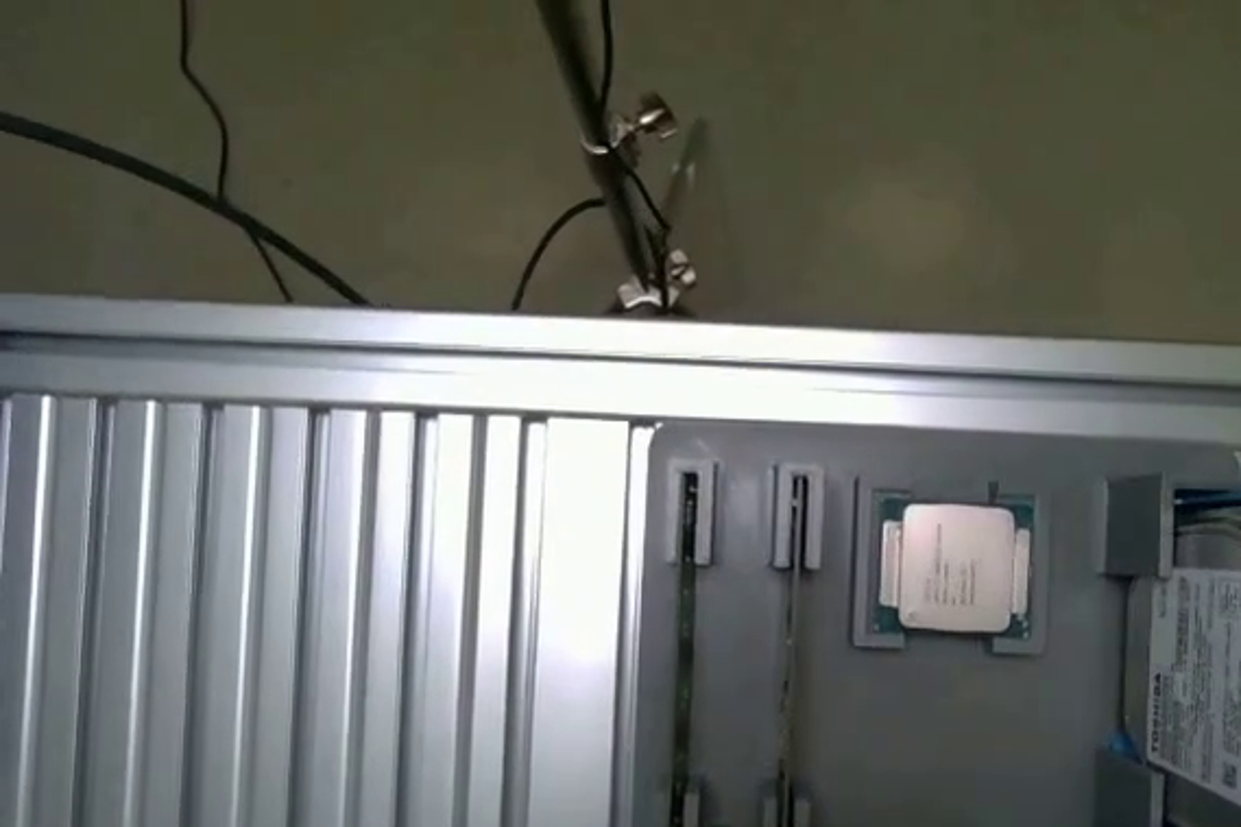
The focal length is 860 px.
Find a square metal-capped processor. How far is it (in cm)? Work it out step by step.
Position in the image: (956, 546)
Edge pixels: (954, 632), (960, 506)
Span in the image = √((960 - 954)² + (632 - 506)²) = 126 px
Actual span ≈ 4.2 cm
Depth = focal length · actual span / span in the image = 860 · 4.2 / 126 = 28.7 cm
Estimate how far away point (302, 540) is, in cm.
31.1
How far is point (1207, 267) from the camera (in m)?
1.129
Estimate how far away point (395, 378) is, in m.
0.311
